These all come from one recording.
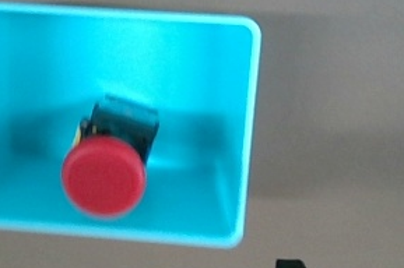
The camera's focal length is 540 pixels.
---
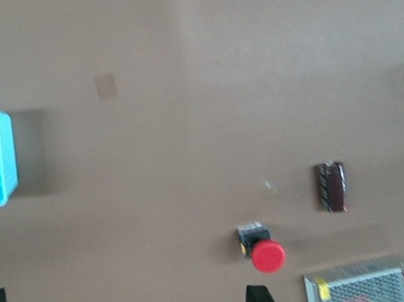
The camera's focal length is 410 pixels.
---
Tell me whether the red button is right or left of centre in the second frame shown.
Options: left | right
right
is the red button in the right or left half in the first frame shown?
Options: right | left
left
